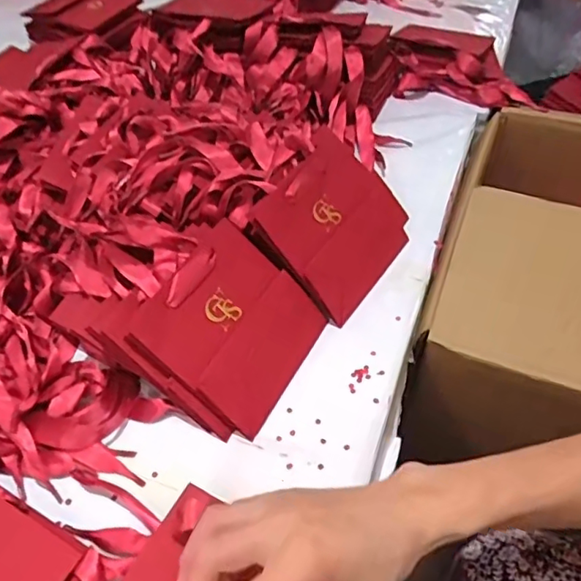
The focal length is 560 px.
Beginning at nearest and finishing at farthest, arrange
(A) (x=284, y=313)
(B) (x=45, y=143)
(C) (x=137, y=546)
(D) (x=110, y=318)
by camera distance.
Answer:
(C) (x=137, y=546), (D) (x=110, y=318), (A) (x=284, y=313), (B) (x=45, y=143)

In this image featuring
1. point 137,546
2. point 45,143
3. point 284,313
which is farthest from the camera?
point 45,143

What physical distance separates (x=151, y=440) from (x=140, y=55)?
53.2 cm

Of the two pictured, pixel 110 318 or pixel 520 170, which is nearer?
pixel 110 318

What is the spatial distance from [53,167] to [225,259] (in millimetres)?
234

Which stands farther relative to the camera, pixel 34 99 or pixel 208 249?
pixel 34 99

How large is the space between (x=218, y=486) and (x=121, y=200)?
11.54 inches

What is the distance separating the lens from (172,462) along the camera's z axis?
449mm

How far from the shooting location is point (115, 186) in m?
0.566

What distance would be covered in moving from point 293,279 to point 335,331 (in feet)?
0.209

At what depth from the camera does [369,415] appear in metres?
0.468

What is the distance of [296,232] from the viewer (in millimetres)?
513

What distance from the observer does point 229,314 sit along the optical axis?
1.568ft

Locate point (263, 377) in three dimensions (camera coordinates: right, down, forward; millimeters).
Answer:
(-23, 75, 481)

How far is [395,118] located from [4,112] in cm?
47.5

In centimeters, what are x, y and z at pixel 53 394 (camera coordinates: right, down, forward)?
(-19.9, 8.8, 46.9)

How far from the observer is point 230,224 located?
1.654ft

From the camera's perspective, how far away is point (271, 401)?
0.477 m

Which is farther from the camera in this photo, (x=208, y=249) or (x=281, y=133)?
(x=281, y=133)

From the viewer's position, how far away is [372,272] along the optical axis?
55.5cm

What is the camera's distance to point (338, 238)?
0.540 metres

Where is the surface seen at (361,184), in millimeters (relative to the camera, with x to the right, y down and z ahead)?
(74, -110, 578)

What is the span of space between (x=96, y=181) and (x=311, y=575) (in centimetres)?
43.4
